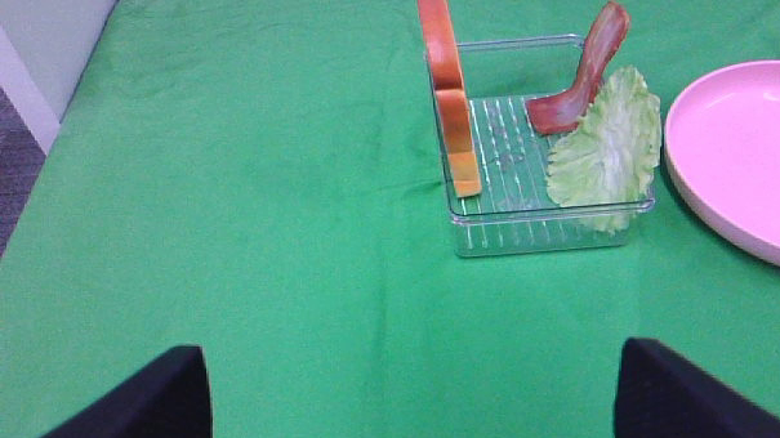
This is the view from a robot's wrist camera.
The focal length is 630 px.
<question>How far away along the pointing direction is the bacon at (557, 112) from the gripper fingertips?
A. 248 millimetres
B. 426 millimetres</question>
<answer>B. 426 millimetres</answer>
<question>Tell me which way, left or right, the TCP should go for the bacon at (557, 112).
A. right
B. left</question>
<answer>A. right</answer>
